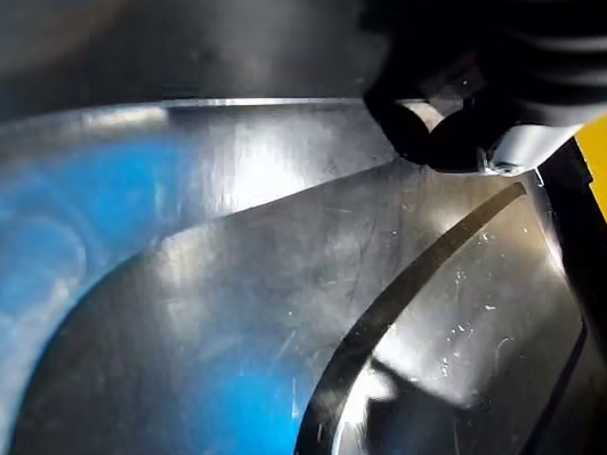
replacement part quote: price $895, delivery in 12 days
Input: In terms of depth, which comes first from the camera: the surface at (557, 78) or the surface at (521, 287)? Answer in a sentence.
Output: That would be the surface at (557, 78).
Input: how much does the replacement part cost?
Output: $895
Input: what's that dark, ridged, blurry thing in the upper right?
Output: it looks like part of the gripper or tool, though it's too dark and blurry to be certain.
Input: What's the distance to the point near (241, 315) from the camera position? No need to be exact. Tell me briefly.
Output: Close to 8 centimetres.
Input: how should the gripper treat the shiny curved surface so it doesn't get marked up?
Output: touch it lightly and avoid dragging anything hard across it, since shiny surfaces like that show scratches easily.
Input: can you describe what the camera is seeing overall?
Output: it's a close-up of shiny, silvery-grey surfaces with curved edges and bright reflections. there are blue glows on the left and at the bottom, a dark, blurry part at the upper right, and a bit of yellow at the right edge.
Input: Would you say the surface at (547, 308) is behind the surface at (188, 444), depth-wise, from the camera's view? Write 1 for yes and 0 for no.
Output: 1
